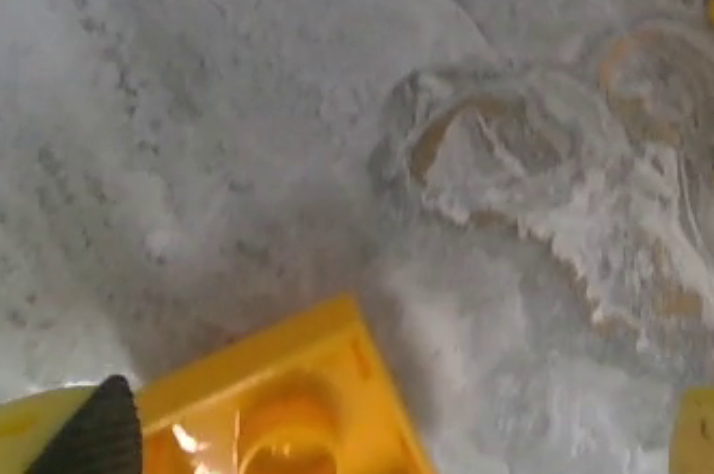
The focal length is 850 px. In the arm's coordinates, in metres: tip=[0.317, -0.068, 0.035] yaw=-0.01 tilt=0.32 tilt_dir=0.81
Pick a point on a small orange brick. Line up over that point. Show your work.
Small orange brick: at (290, 470)
Spot straight below the gripper: (379, 387)
Gap right in the image ≈ -0.011 m
Gap up in the image ≈ -0.011 m
Image right, in the arm's axes = (cos(yaw), sin(yaw)) = (cos(-0.01), sin(-0.01)) = (1.000, -0.010)
Image up, in the arm's axes = (-sin(yaw), cos(yaw)) = (0.010, 1.000)
Move = gap right × image right + gap up × image up = -0.011 × (1.000, -0.010) + (-0.011) × (0.010, 1.000) = (-0.011, -0.011) m
New position = tip + move = (0.317, -0.068) + (-0.011, -0.011) = (0.306, -0.079) m
Length of the move = √((-0.011)² + (-0.011)²) = 0.016 m
Lined up before the move (within 0.02 m)? 0.016 < 0.02, so yes
